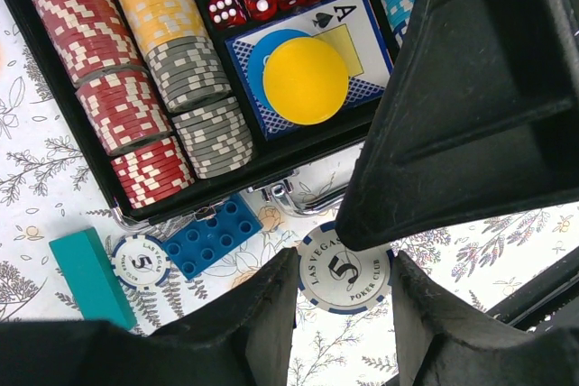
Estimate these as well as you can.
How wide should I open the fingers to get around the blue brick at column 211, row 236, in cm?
It's about 2.9 cm across.
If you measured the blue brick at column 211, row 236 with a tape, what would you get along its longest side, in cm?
6.3 cm end to end.
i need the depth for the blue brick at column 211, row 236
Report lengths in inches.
About 10.3 in from the camera.
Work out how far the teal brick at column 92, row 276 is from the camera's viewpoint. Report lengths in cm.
About 25.8 cm from the camera.
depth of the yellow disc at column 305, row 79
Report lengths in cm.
I'd estimate 22.6 cm.
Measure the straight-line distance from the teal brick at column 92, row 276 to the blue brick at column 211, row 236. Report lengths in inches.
Best guess: 3.3 in.
